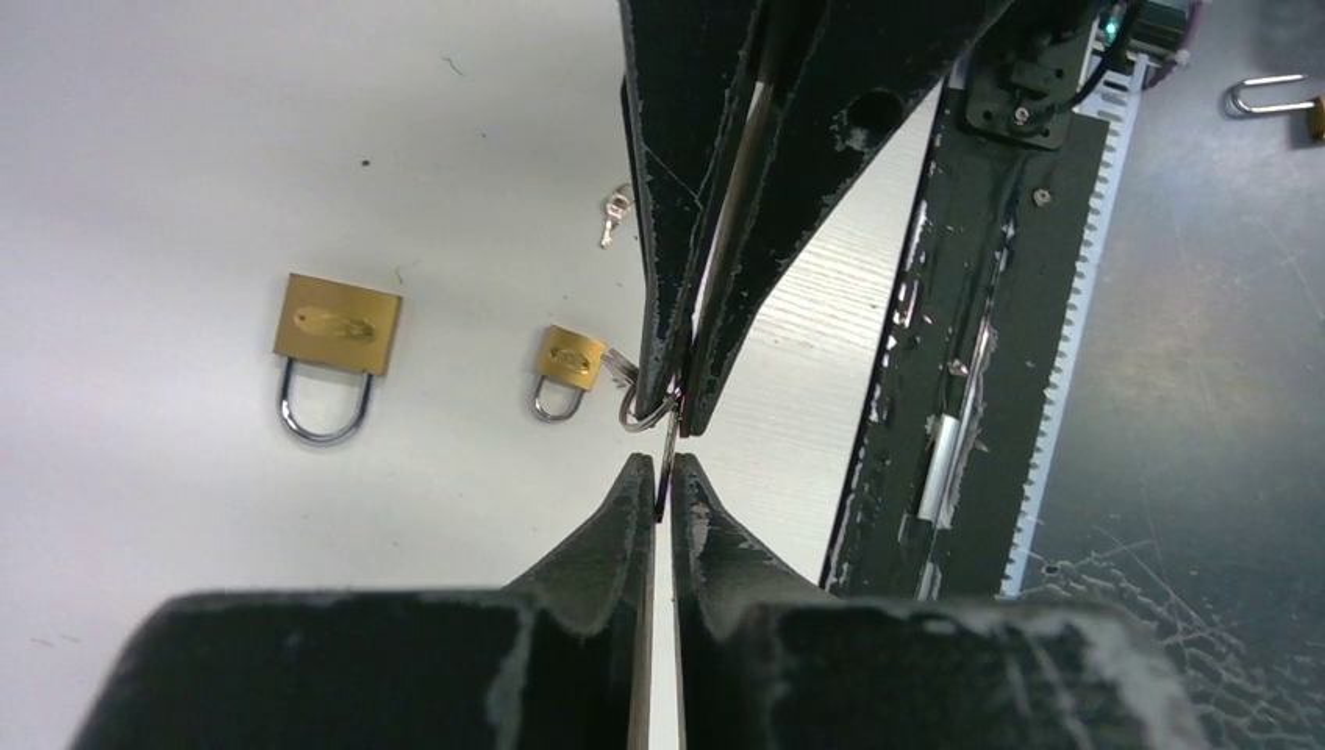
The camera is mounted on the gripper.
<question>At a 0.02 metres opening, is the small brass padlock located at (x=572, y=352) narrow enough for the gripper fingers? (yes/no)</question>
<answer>No.</answer>
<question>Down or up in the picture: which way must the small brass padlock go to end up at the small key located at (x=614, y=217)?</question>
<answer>Up.</answer>
